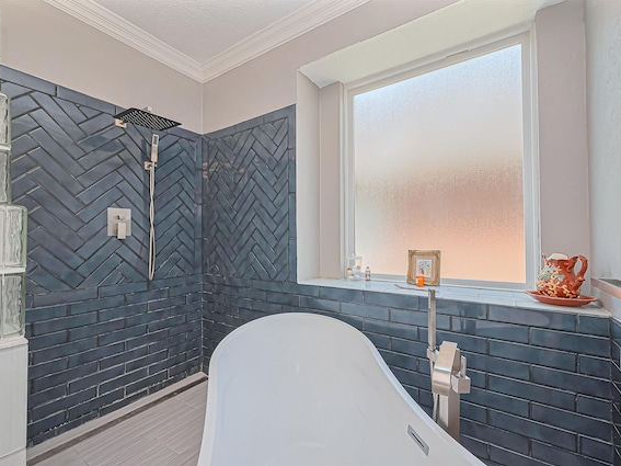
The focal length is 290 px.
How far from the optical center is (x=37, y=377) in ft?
5.29

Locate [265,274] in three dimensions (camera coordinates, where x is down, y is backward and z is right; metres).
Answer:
(0.31, -2.12, -0.33)

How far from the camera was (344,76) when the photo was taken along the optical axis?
2.03m

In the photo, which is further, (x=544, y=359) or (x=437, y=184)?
(x=437, y=184)

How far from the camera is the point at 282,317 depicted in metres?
1.73

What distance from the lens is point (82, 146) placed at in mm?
1812

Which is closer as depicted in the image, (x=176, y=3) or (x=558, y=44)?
(x=558, y=44)

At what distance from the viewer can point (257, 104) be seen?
85.7 inches

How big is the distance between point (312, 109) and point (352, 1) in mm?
666

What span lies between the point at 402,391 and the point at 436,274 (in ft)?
2.47

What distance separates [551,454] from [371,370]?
764mm

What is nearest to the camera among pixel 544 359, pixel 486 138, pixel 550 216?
pixel 544 359

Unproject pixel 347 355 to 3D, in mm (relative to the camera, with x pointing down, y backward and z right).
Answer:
(647, -1513, 198)

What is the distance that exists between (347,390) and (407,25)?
1.93 m

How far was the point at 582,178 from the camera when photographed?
4.29 feet

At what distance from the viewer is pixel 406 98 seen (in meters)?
1.91

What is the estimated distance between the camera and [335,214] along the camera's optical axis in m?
2.11

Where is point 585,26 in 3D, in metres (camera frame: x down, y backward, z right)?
(-0.95, -1.30, 1.27)

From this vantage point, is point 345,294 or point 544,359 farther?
point 345,294

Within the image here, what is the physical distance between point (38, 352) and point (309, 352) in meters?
1.49

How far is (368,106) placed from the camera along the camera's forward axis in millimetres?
2079

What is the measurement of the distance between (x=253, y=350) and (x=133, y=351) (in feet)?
3.45

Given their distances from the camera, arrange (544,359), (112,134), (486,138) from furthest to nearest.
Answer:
(112,134), (486,138), (544,359)
